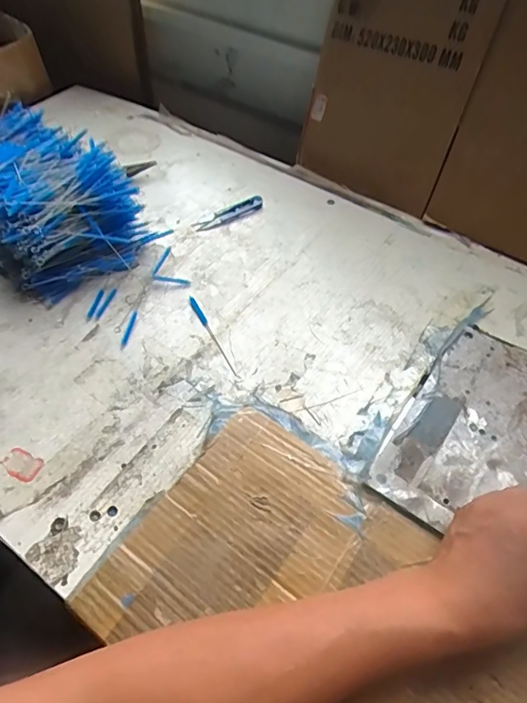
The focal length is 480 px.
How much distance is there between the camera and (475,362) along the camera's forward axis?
50.5cm

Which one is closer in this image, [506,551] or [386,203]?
[506,551]

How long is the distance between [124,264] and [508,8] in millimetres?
516

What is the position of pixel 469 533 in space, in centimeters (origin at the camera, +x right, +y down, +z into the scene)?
(14.9, 13.2, 35.0)

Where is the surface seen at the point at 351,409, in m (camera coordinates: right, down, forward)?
(0.088, 0.057, 0.480)

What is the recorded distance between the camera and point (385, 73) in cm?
64.2

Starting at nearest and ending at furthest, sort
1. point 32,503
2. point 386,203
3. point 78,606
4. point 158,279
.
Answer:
point 78,606, point 32,503, point 158,279, point 386,203

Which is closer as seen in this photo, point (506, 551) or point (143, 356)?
point (506, 551)

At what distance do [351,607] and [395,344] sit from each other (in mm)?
287

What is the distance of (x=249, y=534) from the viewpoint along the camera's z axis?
1.320 feet

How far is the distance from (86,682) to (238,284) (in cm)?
41.7

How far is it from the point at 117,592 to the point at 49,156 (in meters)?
0.493

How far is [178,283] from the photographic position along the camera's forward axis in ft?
1.898

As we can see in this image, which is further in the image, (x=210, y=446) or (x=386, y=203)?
(x=386, y=203)

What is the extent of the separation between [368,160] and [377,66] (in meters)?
0.118

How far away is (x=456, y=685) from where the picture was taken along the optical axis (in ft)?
1.092

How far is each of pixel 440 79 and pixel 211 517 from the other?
1.894 ft

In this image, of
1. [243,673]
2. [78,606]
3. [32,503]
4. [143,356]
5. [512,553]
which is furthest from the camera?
[143,356]

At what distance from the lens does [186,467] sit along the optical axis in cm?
43.9

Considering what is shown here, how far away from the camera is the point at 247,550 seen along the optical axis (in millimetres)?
395

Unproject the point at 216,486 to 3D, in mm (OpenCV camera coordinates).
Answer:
(-41, 118, 424)

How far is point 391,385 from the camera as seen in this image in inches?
19.66

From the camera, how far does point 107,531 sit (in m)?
0.404
